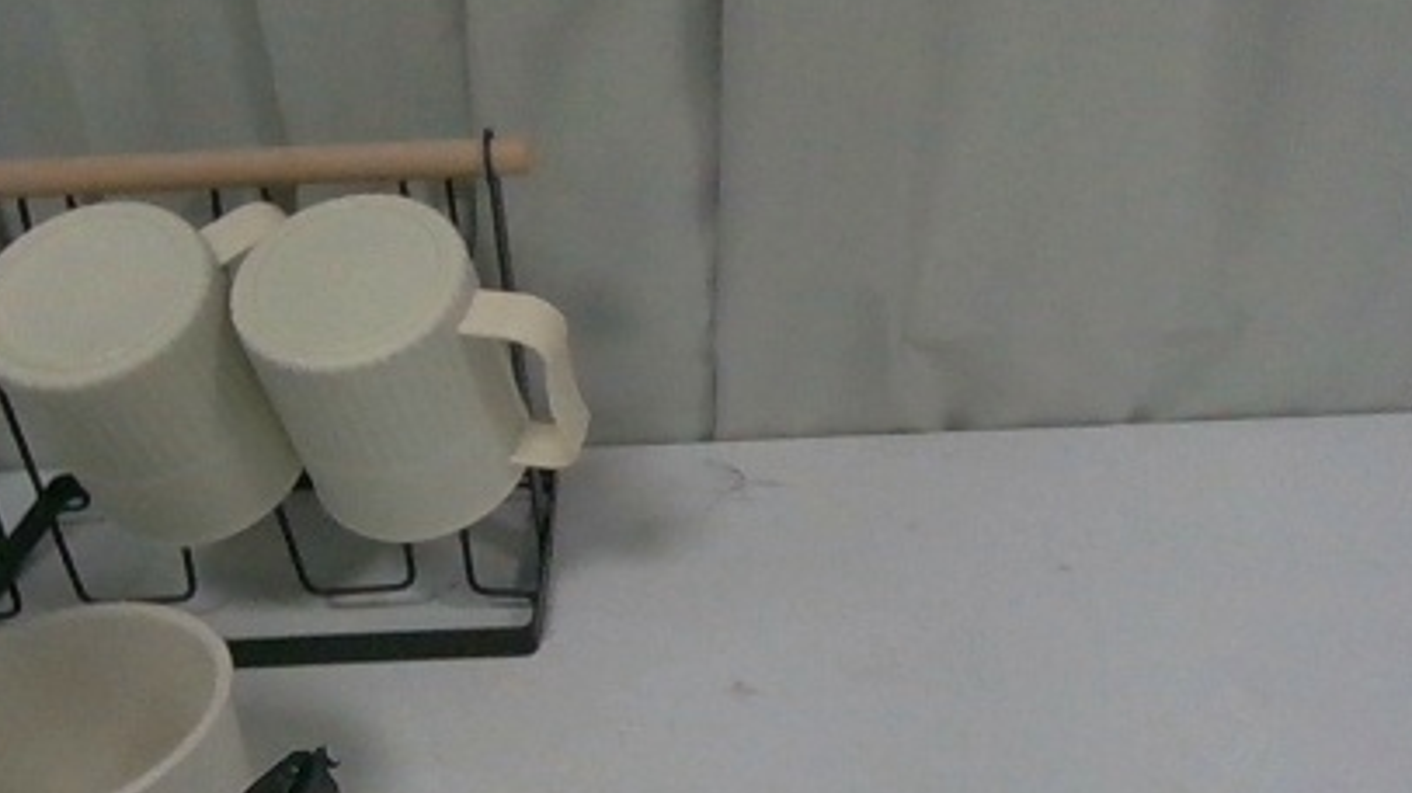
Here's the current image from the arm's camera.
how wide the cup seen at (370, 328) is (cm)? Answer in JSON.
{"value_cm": 8.7}

